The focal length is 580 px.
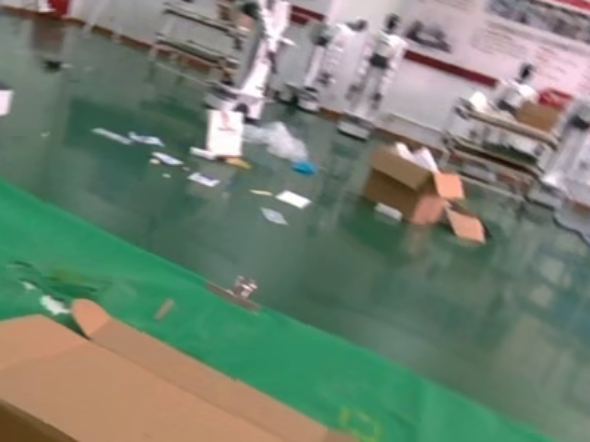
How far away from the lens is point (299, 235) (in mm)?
3385

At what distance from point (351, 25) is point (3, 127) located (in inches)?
168.27

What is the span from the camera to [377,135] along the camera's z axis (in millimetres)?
6591

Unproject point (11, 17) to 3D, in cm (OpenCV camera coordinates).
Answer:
(-319.5, -230.5, 626.6)

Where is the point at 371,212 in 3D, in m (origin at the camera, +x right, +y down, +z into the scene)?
(0.563, -0.065, 4.402)

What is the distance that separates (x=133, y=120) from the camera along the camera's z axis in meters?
4.30

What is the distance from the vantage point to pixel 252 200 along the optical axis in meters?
3.63

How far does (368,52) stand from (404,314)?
425.4 cm

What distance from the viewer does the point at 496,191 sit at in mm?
6181

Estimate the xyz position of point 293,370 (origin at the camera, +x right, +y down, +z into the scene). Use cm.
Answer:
(-0.2, 15.7, 60.8)

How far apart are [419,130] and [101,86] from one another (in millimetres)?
3430

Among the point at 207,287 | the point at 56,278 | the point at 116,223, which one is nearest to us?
the point at 56,278

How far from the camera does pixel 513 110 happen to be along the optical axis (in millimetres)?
5950

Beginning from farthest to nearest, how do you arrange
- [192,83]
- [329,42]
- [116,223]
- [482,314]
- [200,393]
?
[329,42] > [192,83] > [482,314] > [116,223] > [200,393]

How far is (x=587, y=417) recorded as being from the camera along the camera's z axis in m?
2.60

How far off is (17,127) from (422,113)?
4.38 meters

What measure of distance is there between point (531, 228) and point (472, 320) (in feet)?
8.23

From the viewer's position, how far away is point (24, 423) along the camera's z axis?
34.8 cm

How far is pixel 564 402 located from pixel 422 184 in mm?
1737

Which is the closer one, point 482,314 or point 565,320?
point 482,314

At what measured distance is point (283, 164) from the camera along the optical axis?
4594mm

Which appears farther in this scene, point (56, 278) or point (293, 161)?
point (293, 161)

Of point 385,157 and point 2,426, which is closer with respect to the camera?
point 2,426
